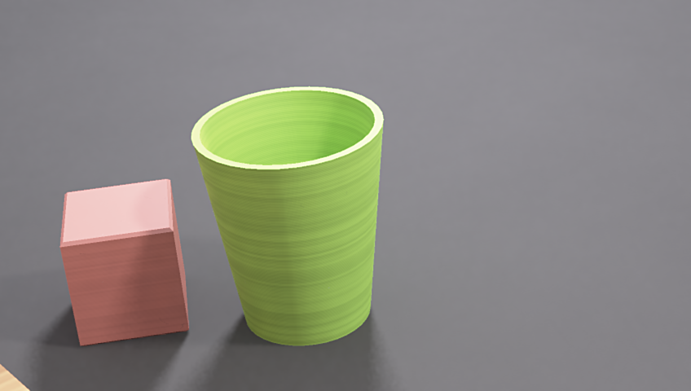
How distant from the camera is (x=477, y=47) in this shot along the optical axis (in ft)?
2.56

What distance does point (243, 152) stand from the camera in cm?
53.8

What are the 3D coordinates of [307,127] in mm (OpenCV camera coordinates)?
(-15, -27, 542)

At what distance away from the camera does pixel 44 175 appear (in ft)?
2.22

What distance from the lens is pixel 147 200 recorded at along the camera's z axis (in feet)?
1.77

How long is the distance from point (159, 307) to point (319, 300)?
6.6cm

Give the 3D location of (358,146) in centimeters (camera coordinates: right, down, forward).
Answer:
(0.5, -1.8, 48.7)

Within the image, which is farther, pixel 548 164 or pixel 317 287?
pixel 548 164

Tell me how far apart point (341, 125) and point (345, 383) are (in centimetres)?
10.3

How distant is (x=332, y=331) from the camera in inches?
20.58

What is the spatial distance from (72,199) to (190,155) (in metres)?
0.14

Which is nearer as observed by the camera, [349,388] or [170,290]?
[349,388]

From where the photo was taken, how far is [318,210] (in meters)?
0.49

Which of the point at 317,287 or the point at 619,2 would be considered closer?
the point at 317,287

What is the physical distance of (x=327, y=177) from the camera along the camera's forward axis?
48.3cm

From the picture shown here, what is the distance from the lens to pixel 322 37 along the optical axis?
81.4cm
